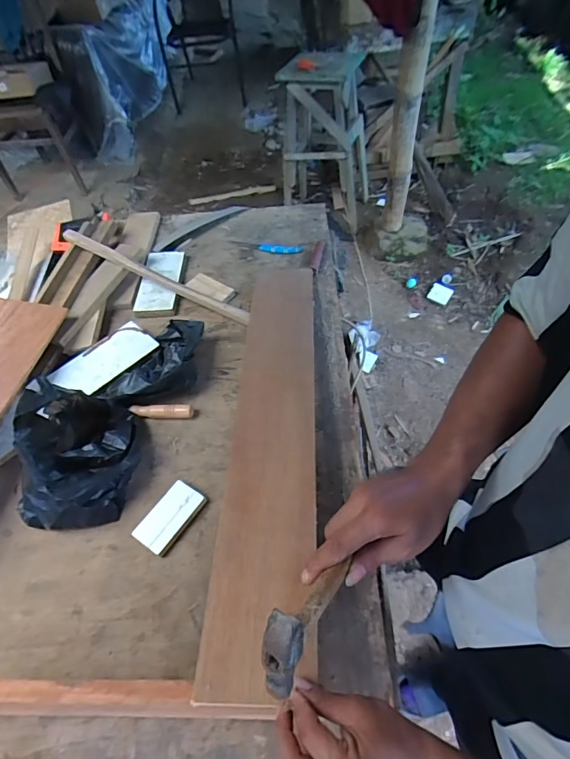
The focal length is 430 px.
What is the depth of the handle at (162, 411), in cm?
76.2
